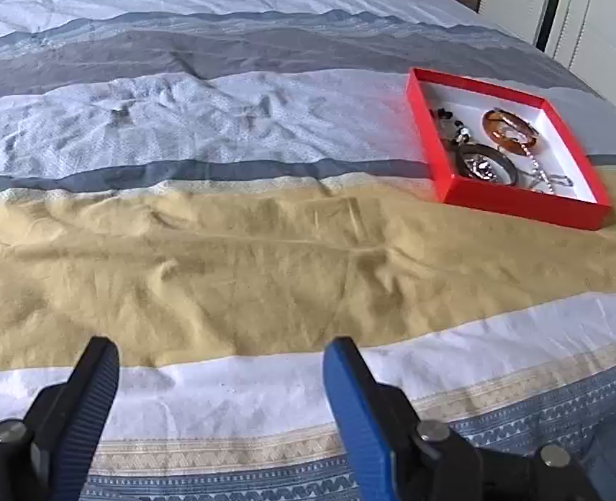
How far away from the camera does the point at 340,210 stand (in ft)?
1.176

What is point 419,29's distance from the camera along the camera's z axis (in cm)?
71.4

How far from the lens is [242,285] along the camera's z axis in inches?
11.33

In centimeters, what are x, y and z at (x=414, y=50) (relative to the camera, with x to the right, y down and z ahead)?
(17.7, -30.3, 62.4)

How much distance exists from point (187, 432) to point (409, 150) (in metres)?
0.341

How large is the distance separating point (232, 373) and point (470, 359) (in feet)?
0.503

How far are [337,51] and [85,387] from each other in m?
0.590

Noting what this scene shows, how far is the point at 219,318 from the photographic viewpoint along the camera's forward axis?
268 millimetres

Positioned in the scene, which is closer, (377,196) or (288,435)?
(288,435)

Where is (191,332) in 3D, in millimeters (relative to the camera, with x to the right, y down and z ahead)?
(-69, 50, 258)

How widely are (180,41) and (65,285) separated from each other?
0.425 metres

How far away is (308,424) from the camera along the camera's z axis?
23.1 centimetres

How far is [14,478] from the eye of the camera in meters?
0.056

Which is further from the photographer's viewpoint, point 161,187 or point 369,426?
point 161,187

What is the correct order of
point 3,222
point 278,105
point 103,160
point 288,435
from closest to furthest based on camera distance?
point 288,435
point 3,222
point 103,160
point 278,105

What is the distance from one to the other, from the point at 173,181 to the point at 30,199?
0.124 metres

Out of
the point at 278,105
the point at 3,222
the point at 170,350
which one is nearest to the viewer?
the point at 170,350

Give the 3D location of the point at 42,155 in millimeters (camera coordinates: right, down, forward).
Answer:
(-244, -88, 350)

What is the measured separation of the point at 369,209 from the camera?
1.196 ft

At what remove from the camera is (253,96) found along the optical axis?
46.9 centimetres

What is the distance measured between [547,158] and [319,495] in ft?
1.530

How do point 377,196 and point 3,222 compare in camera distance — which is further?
point 377,196

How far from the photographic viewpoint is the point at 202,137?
15.84 inches
